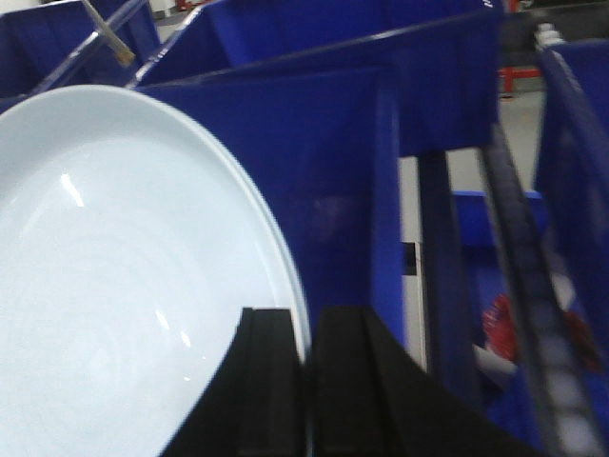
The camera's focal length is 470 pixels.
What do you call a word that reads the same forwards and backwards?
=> A palindrome
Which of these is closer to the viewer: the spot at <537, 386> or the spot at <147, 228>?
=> spot at <147, 228>
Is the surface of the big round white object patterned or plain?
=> Plain, smooth and glossy
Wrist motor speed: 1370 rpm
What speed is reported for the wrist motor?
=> 1370 rpm
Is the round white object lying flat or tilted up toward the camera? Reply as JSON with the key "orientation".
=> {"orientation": "tilted up"}
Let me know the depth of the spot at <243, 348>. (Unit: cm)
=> 9.9
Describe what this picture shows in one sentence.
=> A smooth, round white object like a plate or bowl is seen close up beside dark gripper fingers, with blurry dark blue containers behind it.
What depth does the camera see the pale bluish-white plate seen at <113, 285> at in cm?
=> 17.5
